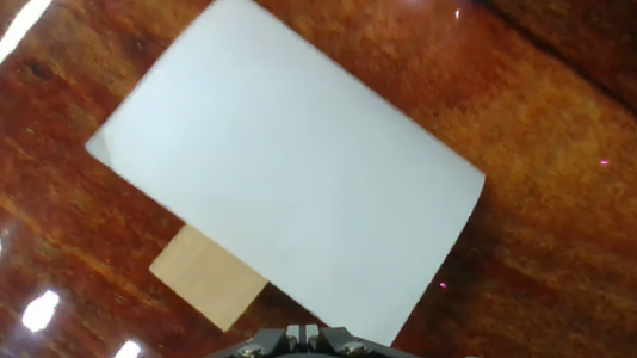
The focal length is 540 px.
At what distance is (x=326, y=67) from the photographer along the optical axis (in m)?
0.36

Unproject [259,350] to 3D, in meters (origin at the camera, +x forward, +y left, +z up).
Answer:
(0.139, 0.015, -0.044)

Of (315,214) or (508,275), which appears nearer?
(315,214)

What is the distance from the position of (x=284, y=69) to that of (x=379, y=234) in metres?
0.12

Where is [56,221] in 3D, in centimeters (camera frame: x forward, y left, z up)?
(36.9, 18.0, -2.9)

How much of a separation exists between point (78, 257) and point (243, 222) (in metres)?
0.14

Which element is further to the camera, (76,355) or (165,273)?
(76,355)

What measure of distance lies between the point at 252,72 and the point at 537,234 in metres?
0.22

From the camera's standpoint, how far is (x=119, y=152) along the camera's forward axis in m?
0.31

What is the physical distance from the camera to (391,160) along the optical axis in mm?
334

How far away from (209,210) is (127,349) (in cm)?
13.1

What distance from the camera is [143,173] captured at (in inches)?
12.40

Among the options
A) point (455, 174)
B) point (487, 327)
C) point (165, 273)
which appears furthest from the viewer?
point (487, 327)

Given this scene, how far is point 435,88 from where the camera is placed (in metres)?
0.36

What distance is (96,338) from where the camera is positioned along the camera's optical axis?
369 millimetres

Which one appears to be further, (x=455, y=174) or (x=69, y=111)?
(x=69, y=111)

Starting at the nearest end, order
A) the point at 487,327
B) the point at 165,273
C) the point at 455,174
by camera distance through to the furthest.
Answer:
the point at 165,273 < the point at 455,174 < the point at 487,327

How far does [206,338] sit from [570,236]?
0.26 metres

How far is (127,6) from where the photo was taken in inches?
14.47

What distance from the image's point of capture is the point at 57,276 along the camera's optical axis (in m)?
0.37

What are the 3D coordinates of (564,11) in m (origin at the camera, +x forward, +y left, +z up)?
(0.363, -0.163, 0.111)

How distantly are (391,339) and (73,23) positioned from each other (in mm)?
294

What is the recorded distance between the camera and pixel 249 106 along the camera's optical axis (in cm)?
33.1
